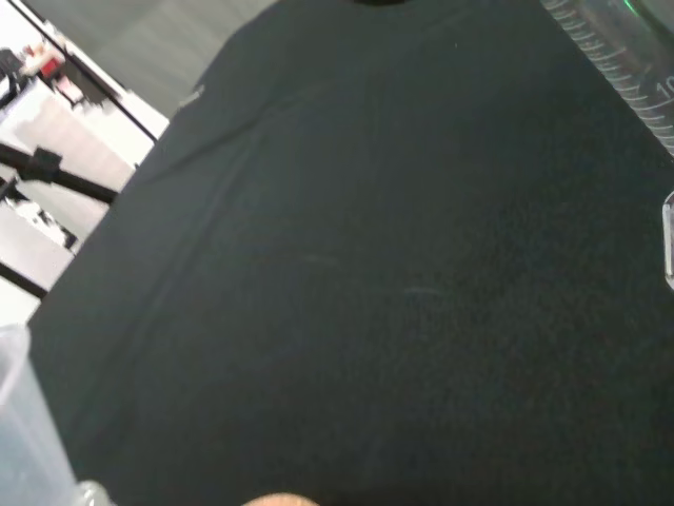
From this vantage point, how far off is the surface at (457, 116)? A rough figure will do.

That's 14 inches.

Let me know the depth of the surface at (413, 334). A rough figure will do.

The surface at (413, 334) sits about 10 inches away.

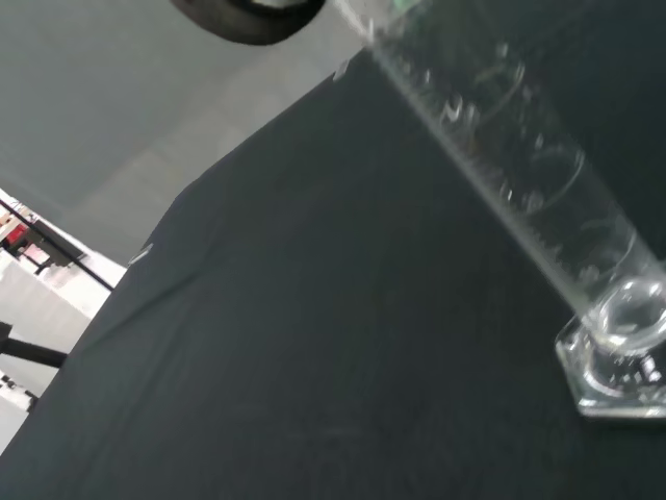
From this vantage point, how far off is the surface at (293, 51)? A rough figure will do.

That's 62 inches.

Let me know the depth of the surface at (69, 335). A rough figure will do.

The surface at (69, 335) sits about 103 inches away.

